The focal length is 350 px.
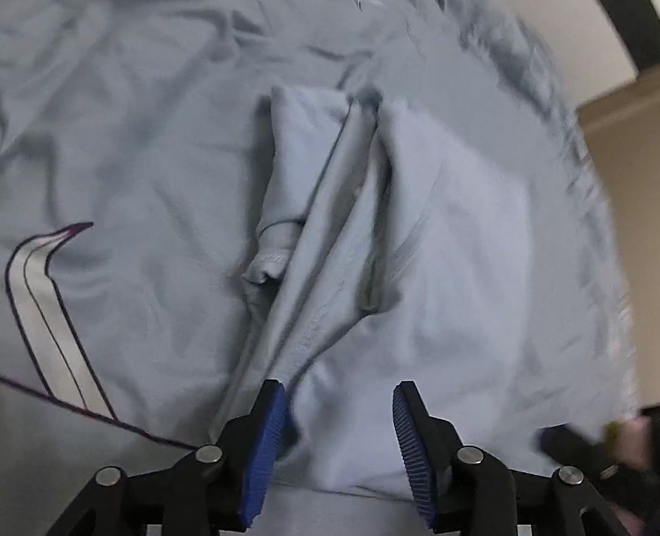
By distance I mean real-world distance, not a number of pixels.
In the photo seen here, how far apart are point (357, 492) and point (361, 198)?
0.13 m

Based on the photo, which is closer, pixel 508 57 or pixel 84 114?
pixel 84 114

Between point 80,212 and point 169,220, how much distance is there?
3.5cm

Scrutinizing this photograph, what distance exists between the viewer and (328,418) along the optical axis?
0.403 feet

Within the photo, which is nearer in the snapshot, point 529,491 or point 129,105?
point 529,491

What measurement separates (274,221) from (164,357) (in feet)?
0.22

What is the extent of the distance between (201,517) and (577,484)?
3.31 inches

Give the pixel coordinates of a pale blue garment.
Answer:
(448,261)

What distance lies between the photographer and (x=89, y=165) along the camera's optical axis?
0.10 metres

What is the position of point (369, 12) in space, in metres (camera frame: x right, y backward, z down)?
(0.040, -0.291, -0.271)

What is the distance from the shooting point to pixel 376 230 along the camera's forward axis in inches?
5.96

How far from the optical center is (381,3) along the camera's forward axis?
323 mm

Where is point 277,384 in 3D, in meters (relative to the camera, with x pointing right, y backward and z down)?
(-0.017, -0.104, 0.037)

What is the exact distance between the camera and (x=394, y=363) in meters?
0.14

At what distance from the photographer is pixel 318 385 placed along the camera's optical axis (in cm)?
12.6

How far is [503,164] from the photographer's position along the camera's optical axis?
1.202 ft

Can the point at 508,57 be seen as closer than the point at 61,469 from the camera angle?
No

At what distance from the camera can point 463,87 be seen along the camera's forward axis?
1.254 ft

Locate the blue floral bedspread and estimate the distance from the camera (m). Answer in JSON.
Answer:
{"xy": [65, 138], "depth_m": 0.097}
